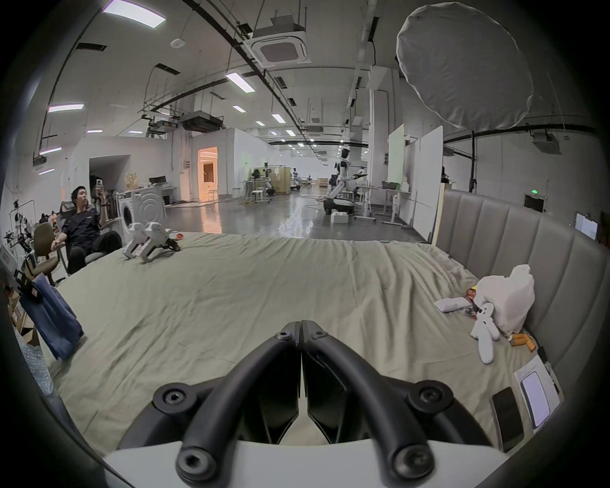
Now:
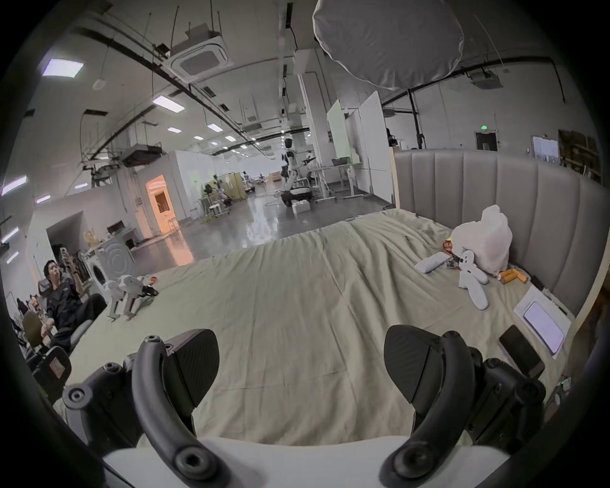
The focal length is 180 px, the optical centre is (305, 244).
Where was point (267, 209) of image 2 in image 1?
[306, 210]
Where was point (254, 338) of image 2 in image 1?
[260, 319]
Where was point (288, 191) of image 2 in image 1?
[331, 199]
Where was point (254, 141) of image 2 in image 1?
[311, 142]
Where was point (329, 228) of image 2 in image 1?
[362, 244]
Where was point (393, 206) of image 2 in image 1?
[428, 243]
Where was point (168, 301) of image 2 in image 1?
[187, 260]
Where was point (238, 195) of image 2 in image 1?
[282, 189]
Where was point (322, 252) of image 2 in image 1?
[350, 263]
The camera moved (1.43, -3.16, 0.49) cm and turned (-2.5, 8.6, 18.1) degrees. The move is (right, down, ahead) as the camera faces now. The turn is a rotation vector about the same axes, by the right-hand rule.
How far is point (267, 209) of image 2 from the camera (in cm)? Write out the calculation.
Match in image 1: (306, 210)
Lens distortion: small
Without the rotation = (306, 210) rotated by (2.5, -8.6, -18.1) degrees = (267, 207)
Shift in y = 207 - 209 = -2 px, too small to triangulate
Depth by eye ≈ 445.9 cm
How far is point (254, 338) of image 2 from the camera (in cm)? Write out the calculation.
Match in image 1: (260, 319)
Lens distortion: too large to triangulate
Depth by eye ≈ 40.4 cm
